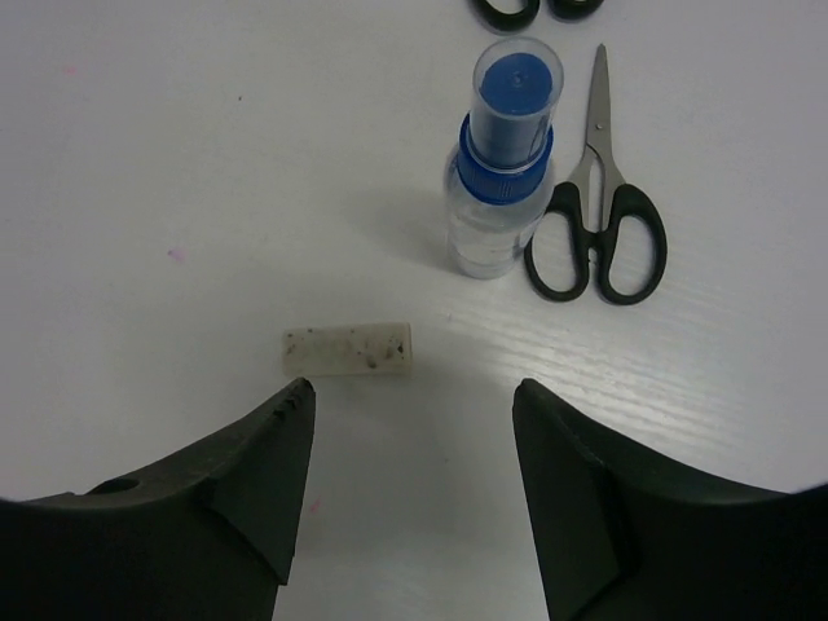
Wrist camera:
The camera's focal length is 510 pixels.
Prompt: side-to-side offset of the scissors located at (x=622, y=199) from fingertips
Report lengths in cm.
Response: 8.8 centimeters right

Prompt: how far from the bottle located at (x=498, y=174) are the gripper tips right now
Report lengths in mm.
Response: 67 millimeters

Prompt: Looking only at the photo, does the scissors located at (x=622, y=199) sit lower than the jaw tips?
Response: no

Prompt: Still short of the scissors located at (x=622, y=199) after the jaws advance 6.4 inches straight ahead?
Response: no

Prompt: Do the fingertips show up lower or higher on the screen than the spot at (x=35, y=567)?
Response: higher

